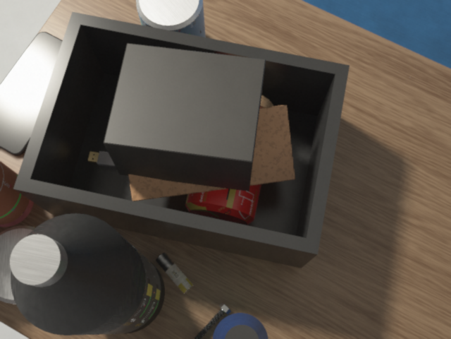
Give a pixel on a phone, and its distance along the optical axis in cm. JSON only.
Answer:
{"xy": [26, 92], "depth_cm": 68.9}

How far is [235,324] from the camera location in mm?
498

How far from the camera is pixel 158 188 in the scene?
0.573 meters

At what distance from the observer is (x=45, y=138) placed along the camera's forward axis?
55.8cm

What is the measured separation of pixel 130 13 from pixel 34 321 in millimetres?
461

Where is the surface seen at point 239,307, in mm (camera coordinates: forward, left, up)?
(624, -16, -155)

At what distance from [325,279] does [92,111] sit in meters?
0.347

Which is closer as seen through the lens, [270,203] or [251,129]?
[251,129]

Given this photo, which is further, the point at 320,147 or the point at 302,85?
the point at 302,85

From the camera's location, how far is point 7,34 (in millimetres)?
1680

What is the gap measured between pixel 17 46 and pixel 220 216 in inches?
51.53

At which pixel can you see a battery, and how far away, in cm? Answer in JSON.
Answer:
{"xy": [174, 272], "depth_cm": 62.0}

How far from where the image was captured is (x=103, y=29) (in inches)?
23.16

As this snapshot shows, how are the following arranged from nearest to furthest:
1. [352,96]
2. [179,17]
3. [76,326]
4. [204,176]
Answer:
1. [76,326]
2. [204,176]
3. [179,17]
4. [352,96]

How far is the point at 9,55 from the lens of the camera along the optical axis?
5.450 feet

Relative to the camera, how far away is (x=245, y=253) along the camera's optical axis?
0.621 meters

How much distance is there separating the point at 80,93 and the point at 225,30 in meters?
0.210

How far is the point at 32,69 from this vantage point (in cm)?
69.7

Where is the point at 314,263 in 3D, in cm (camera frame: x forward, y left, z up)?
(63.7, -10.3, -10.8)
